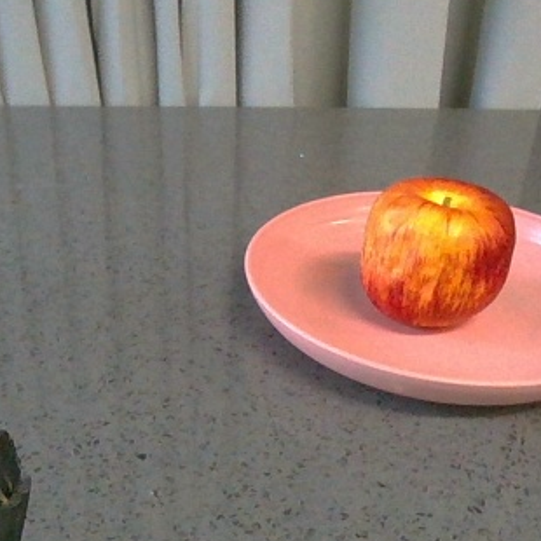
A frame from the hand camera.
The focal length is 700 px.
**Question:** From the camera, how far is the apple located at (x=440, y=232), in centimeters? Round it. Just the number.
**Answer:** 30

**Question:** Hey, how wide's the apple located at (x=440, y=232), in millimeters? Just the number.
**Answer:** 66

